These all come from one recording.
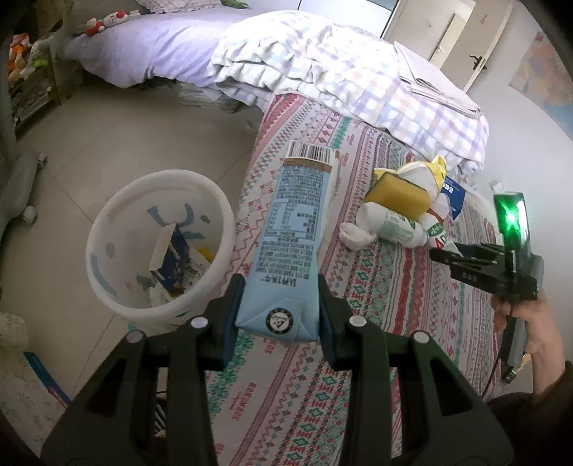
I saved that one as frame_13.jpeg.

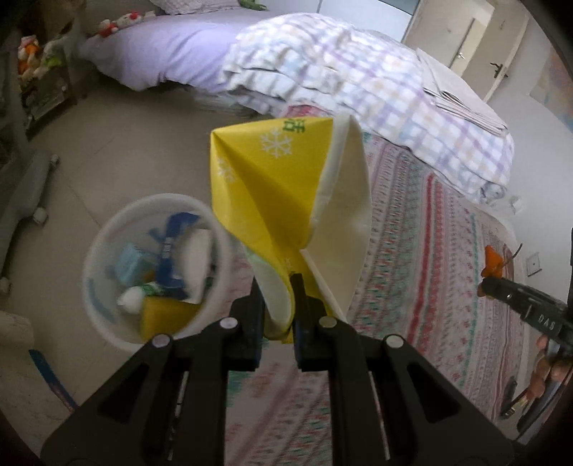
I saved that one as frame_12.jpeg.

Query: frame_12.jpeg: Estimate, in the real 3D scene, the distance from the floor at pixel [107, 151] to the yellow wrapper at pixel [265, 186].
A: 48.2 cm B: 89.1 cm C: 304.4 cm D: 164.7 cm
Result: B: 89.1 cm
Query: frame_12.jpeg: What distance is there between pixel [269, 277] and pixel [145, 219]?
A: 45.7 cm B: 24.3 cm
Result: B: 24.3 cm
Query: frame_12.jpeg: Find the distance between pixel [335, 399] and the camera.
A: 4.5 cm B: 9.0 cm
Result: A: 4.5 cm
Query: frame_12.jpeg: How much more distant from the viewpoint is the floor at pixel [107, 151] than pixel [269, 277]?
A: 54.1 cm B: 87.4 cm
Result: A: 54.1 cm
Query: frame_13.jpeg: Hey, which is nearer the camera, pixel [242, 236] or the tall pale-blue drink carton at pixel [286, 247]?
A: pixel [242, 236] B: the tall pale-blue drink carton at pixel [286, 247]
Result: B: the tall pale-blue drink carton at pixel [286, 247]
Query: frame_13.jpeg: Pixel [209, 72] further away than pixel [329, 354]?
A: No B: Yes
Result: B: Yes
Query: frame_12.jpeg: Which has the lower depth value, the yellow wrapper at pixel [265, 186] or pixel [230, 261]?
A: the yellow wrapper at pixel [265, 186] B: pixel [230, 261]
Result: A: the yellow wrapper at pixel [265, 186]
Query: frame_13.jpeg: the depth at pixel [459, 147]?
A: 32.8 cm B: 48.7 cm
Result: A: 32.8 cm
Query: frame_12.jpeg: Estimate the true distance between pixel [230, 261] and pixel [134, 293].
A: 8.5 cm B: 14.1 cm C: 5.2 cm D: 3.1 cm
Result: B: 14.1 cm
